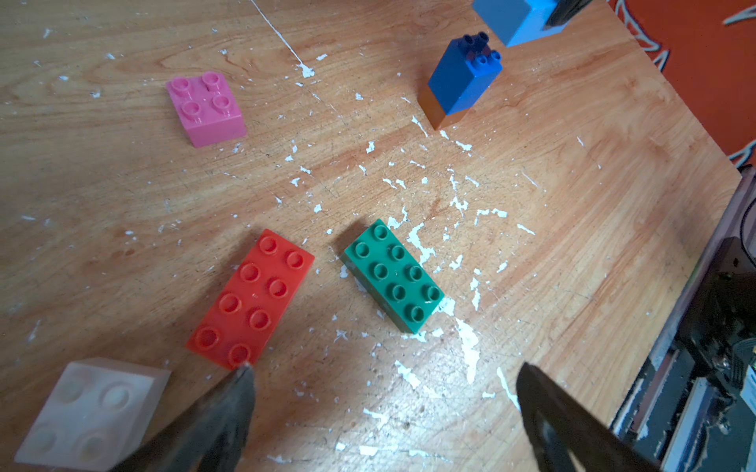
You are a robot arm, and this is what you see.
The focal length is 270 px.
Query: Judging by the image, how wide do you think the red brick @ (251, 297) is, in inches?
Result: 1.3
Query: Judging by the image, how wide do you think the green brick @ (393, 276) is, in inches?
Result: 1.4
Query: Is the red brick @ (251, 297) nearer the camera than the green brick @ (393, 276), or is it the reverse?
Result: red brick
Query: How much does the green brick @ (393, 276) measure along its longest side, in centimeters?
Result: 6.2
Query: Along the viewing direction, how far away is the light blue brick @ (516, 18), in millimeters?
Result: 136
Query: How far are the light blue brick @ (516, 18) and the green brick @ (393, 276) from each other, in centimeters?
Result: 14.5
